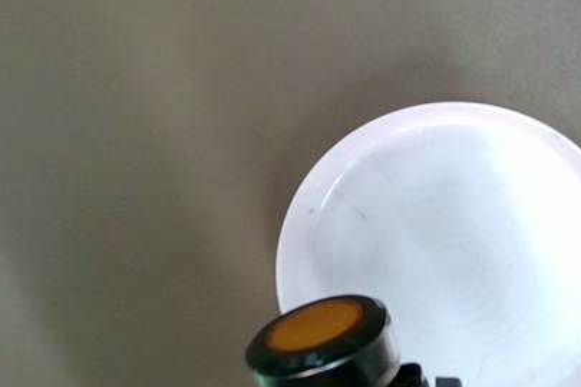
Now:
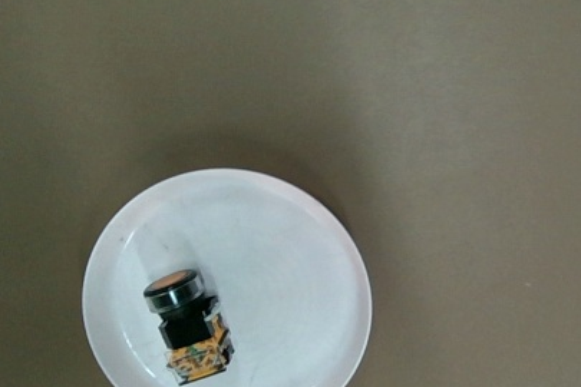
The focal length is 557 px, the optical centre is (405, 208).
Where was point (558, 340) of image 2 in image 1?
out of view
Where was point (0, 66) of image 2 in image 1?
[157, 22]
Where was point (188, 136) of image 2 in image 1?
[376, 72]
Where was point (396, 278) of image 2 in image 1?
out of view
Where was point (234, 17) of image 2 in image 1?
out of view
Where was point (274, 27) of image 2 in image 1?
out of view
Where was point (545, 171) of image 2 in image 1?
out of view
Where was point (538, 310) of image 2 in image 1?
out of view
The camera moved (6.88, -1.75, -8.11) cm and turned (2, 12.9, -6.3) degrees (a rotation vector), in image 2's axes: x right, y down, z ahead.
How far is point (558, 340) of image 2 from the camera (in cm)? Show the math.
In image 1: out of view, so can't triangulate
Depth by eye ~ 39.8 cm
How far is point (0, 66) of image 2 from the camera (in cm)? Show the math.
In image 1: (157, 22)
Lens distortion: small
With the camera's turn undone = (157, 22) rotated by (-2, -12.9, 6.3) degrees = (17, -17)
Disparity in y = -17 - 66 = -83 px
Pixels from centre = -17 - 208 = -225 px
Depth = (focal length * move down - pixels from centre * move ahead) / disparity = (557 * (-1.75) - (-225) * (-8.11)) / (-83) = (-974.75 - 1824.75) / (-83) = -2799.5 / (-83) = 33.7 cm
